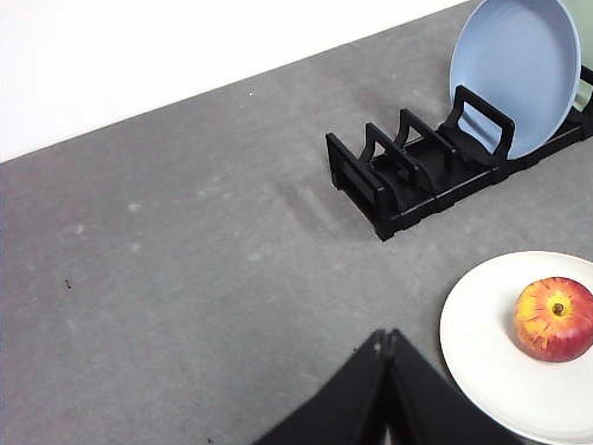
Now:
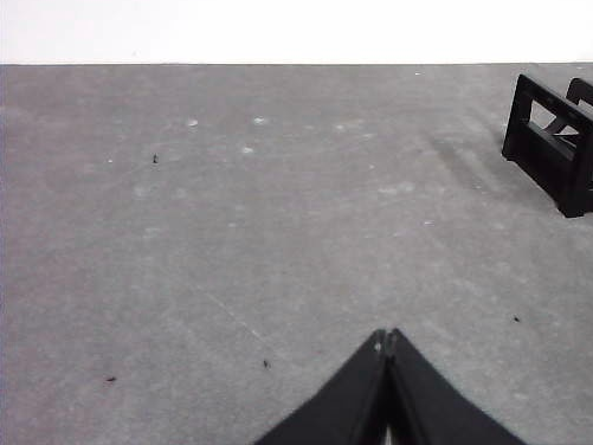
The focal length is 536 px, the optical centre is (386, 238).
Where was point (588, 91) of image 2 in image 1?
[379, 135]
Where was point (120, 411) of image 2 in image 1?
out of view
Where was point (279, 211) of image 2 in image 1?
[180, 307]
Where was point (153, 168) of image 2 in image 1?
[71, 295]
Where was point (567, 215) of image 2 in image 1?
[383, 239]
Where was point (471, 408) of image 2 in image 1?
on the gripper
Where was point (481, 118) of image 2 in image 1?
[312, 142]
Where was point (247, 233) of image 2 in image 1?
[164, 337]
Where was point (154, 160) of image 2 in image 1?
[68, 285]
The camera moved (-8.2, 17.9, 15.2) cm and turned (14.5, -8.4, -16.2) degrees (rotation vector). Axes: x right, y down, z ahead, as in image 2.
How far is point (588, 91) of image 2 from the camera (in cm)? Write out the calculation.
In image 1: (379, 135)
Lens distortion: small
Corrected for the turn = (379, 135) rotated by (-14.5, 8.4, 16.2) degrees = (467, 283)
Shift in y = 283 - 91 = 192 px
Pixels from centre = 283 - 238 = 45 px
Depth = (focal length * move down - pixels from centre * move ahead) / shift = (536 * 17.9 - 45 * 15.2) / 192 = (9594.4 - 684) / 192 = 8910.4 / 192 = 46.4 cm
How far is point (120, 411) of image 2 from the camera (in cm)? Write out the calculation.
In image 1: out of view, so can't triangulate
Estimated depth: about 24.7 cm
